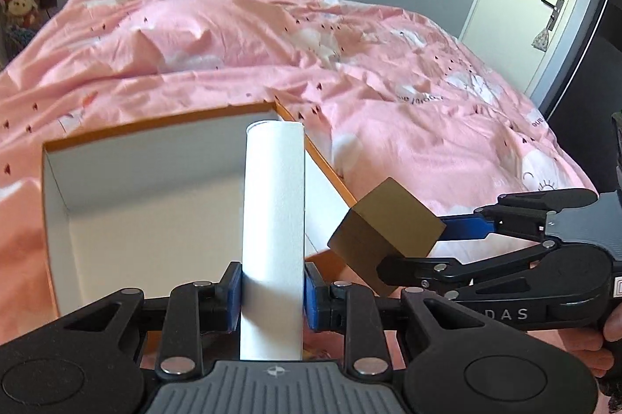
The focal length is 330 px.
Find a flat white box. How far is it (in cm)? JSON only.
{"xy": [274, 215], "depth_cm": 13.7}
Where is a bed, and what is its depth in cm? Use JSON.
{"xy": [362, 83], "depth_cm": 54.3}
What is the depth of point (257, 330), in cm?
12.4
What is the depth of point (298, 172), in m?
0.147
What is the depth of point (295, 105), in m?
0.557
